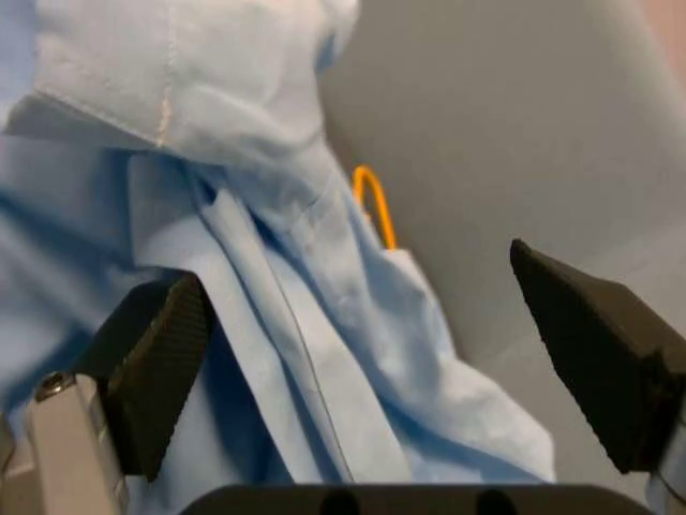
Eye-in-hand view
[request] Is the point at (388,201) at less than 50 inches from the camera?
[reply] yes
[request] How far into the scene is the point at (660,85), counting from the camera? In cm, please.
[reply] 39.0 centimetres
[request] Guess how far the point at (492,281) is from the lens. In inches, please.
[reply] 20.3 inches
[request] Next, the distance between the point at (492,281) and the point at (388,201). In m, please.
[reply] 0.179 metres
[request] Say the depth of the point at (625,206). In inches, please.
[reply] 16.6 inches
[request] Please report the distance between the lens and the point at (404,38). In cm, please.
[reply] 46.7 centimetres
